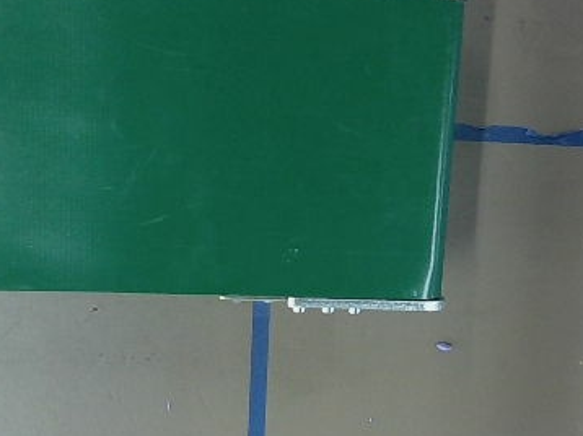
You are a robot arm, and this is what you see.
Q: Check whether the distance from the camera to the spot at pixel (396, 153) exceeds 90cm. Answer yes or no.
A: no
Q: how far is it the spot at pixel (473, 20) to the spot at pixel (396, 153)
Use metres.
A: approx 0.12m
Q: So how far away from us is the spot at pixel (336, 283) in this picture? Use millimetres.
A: Approximately 368mm.
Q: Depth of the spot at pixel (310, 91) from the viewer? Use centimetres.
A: Looks like 36cm.
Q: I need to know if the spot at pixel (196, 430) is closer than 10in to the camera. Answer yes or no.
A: no
